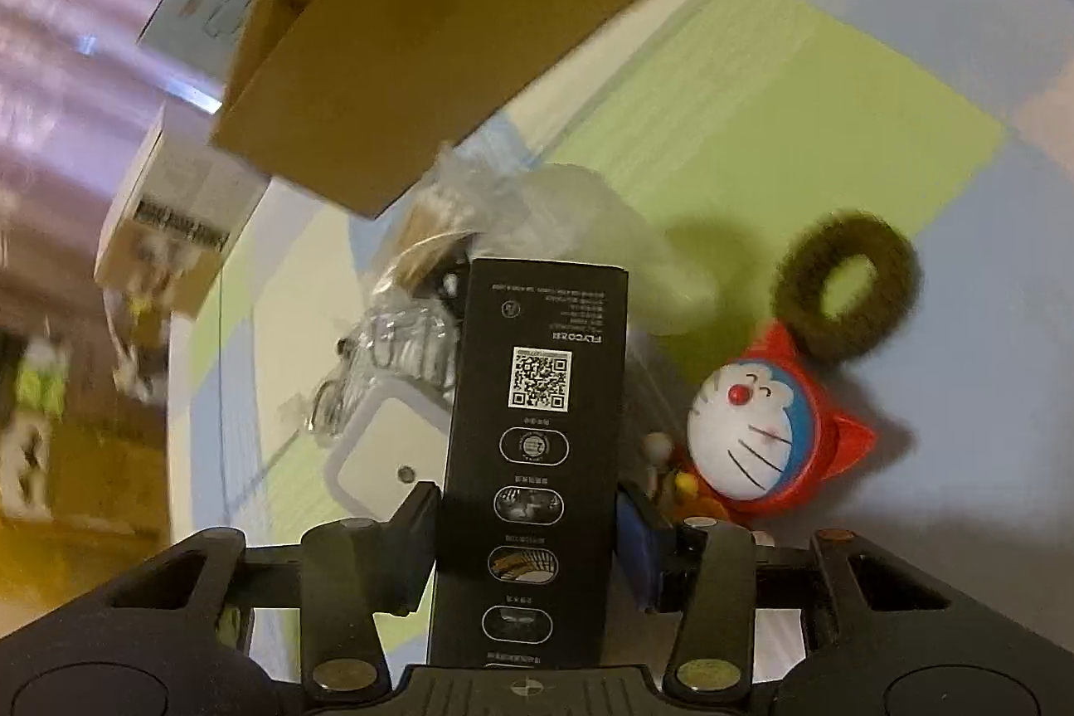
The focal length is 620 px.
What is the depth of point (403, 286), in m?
0.329
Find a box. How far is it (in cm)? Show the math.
Position in the image: (525, 539)
Endpoints: (447, 460), (615, 472)
Apparent span = √((615 − 447)² + (472 − 460)²) = 168 px
Physical span ≈ 3.6 cm
Distance = focal length × physical span ÷ apparent span = 620 × 3.6 ÷ 168 = 13.3 cm
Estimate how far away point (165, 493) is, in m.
1.180
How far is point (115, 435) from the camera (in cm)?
104.3
